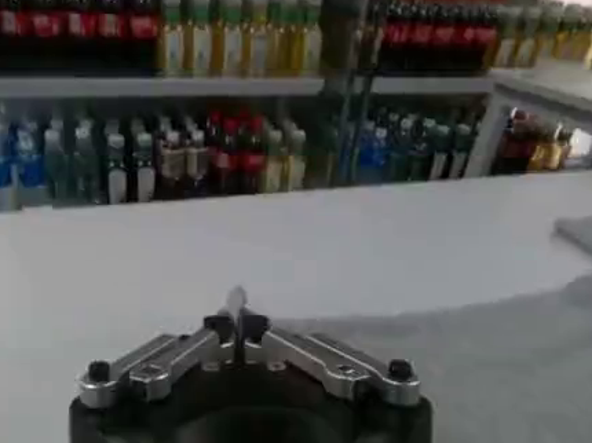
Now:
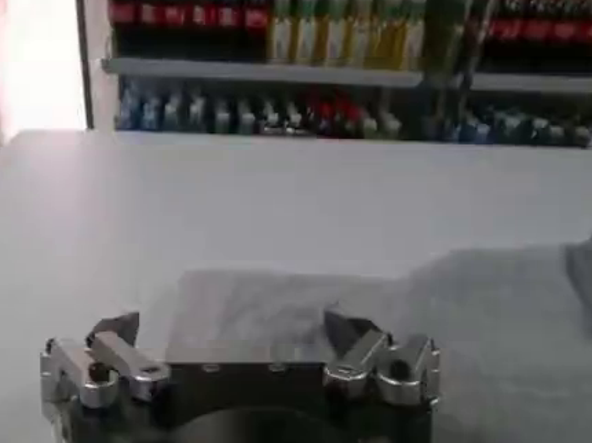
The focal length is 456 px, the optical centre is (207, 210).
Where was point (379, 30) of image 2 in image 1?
[276, 37]
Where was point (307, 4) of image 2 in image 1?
[200, 9]
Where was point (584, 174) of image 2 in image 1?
[574, 211]
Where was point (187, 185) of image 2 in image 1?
[117, 316]
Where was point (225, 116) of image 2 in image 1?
[118, 139]
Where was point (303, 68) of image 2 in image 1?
[201, 80]
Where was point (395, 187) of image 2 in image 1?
[404, 269]
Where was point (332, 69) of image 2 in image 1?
[232, 80]
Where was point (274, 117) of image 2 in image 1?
[174, 136]
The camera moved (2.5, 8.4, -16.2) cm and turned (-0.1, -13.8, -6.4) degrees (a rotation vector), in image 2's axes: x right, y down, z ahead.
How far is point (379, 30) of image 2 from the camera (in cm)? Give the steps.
Same point in image 1: (276, 37)
Lens distortion: small
With the camera's turn undone = (276, 37) rotated by (0.1, 13.8, 6.4) degrees = (416, 39)
Parallax in x = 416 - 379 = 37 px
Pixels from centre = 416 - 207 = 209 px
Depth = (focal length * move right - pixels from centre * move ahead) / parallax = (456 * 2.5 - 209 * (-16.2)) / 37 = (1140 - (-3385.8)) / 37 = 4525.8 / 37 = 122.3 cm
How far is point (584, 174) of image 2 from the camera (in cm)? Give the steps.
Same point in image 1: (574, 211)
Lens distortion: small
With the camera's turn undone = (574, 211) rotated by (0.1, 13.8, 6.4) degrees = (800, 270)
Parallax in x = 800 - 584 = 216 px
Pixels from centre = 800 - 207 = 593 px
Depth = (focal length * move right - pixels from centre * move ahead) / parallax = (456 * 2.5 - 593 * (-16.2)) / 216 = (1140 - (-9606.6)) / 216 = 10746.6 / 216 = 49.8 cm
